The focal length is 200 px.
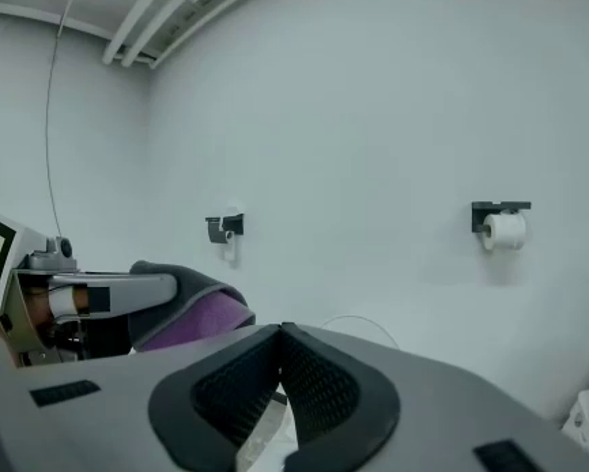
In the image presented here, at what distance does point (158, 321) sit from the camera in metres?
0.150

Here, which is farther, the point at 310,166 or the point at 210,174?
the point at 210,174

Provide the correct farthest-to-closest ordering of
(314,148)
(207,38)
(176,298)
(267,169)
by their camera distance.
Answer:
(207,38), (267,169), (314,148), (176,298)

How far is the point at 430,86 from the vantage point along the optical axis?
54.1 cm

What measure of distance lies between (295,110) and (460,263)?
0.853m

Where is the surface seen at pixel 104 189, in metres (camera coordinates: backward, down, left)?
(-1.189, -0.340, 1.459)

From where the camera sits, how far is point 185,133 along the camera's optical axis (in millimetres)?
1156

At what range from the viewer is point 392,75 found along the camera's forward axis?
59.3 cm

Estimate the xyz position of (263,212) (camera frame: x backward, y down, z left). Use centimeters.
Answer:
(-93.1, -10.6, 14.4)

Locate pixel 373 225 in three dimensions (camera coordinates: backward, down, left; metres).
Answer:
(-0.710, -0.037, -0.281)

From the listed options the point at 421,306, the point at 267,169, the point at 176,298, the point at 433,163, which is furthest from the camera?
the point at 267,169

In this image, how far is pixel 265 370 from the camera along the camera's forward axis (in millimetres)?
92

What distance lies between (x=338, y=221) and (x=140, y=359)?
0.750 meters

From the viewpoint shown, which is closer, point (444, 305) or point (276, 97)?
point (444, 305)

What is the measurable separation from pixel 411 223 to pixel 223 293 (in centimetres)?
66.3

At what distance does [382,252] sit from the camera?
27.76 inches

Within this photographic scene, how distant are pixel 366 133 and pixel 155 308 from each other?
2.558ft

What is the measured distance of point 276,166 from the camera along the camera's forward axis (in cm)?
86.6

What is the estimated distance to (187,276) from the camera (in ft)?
0.557

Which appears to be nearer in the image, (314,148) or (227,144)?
(314,148)

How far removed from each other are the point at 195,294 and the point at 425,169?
73.4cm

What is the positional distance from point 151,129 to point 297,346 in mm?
2009

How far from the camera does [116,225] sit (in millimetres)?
1288
